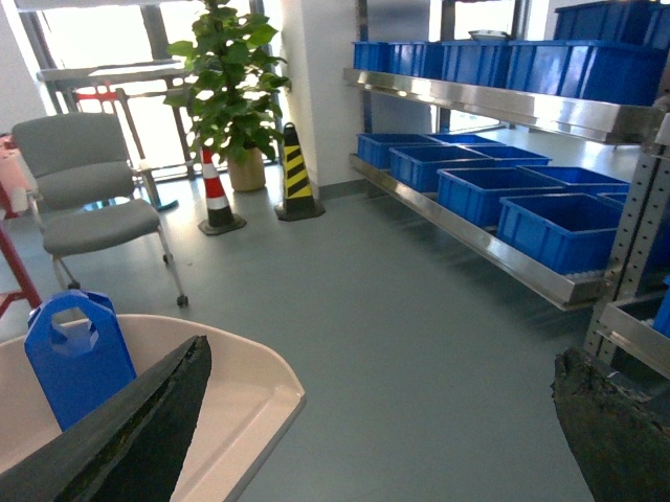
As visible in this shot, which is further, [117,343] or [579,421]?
[117,343]

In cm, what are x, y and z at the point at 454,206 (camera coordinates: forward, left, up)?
(197.7, -53.4, 25.1)

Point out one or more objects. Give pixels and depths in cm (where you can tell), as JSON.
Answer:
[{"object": "striped cone", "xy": [295, 173], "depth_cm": 292.2}, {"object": "grey chair", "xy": [89, 192]}, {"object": "tray", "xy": [246, 402], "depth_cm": 27.6}, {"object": "potted plant", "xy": [232, 78]}]

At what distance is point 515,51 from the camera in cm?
141.3

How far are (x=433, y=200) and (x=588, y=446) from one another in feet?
6.981

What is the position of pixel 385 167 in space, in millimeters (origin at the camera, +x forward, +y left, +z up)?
(2634, -276, 579)

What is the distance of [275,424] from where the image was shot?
0.834 feet

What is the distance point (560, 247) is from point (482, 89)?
0.653m

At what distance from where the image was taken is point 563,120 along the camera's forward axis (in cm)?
124.9

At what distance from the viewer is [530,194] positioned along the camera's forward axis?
181.6 centimetres

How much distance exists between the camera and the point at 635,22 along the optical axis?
1.552m

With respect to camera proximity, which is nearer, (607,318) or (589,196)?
(607,318)

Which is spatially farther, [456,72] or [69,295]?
[456,72]

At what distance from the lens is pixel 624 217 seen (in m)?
1.273

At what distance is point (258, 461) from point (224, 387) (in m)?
0.063

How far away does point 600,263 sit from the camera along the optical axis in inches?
57.65

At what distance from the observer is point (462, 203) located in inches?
75.51

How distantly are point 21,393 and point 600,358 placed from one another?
1.712 m
